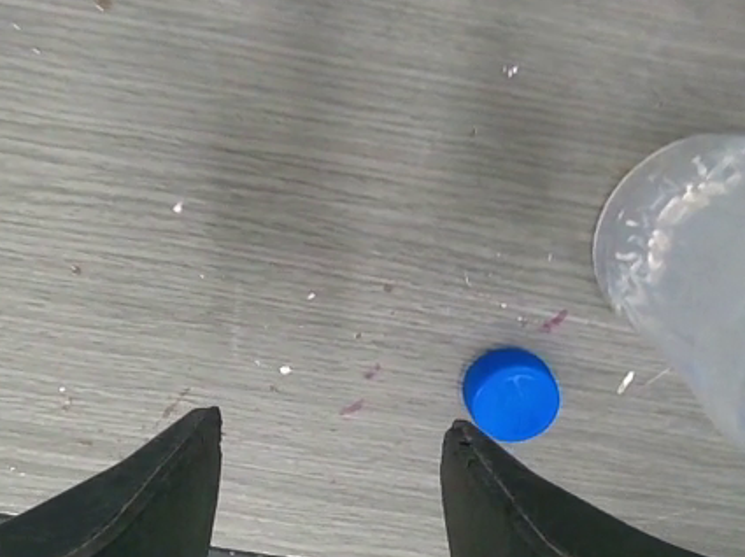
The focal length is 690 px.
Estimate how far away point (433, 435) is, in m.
0.242
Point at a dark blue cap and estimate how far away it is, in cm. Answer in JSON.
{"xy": [510, 394], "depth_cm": 22.3}
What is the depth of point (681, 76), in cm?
19.4
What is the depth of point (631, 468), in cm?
24.7
